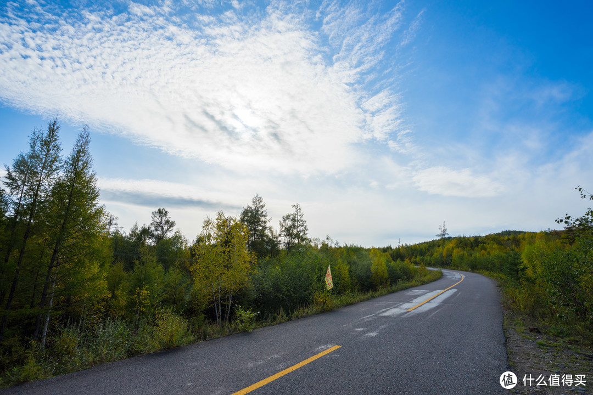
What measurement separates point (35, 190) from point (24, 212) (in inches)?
35.5

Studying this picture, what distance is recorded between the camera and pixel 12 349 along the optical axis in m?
9.49

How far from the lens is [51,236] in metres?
10.0

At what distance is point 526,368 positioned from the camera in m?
4.61

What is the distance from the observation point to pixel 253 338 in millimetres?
6727

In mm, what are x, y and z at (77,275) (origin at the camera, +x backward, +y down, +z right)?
(-10461, 3126, -8826)

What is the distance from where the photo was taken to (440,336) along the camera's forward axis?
22.0 ft

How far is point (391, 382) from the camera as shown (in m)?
3.90

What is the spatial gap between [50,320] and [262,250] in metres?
21.7

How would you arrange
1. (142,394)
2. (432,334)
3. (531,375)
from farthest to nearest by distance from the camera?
(432,334) → (531,375) → (142,394)

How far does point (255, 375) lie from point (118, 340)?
3.96 m

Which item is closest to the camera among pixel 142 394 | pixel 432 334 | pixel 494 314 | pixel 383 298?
pixel 142 394

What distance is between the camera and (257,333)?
7.26 m

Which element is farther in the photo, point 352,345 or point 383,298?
point 383,298

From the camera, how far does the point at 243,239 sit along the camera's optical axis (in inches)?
491

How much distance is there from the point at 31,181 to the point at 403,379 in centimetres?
1450

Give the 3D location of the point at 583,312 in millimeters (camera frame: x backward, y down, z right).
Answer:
(-7535, 3334, 8315)

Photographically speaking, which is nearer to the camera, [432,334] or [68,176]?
[432,334]

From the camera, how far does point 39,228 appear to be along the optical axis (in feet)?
33.2

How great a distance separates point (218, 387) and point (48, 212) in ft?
36.8

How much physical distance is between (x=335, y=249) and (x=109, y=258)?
22887mm

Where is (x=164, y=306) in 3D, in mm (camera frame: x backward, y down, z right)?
(-17781, 7492, -9032)
